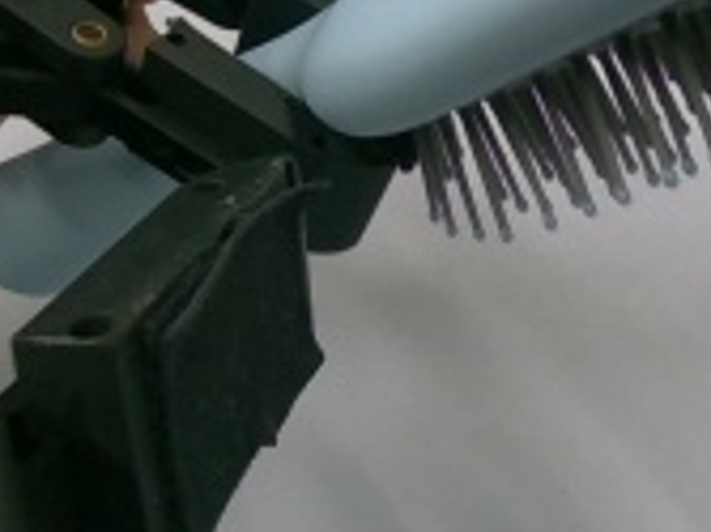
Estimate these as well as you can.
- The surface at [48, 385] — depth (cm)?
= 7.2
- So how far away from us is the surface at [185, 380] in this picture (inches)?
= 3.0
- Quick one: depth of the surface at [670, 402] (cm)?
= 19.1
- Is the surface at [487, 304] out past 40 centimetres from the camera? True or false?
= false
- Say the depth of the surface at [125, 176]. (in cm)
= 17.9
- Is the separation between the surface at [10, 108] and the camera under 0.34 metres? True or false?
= true
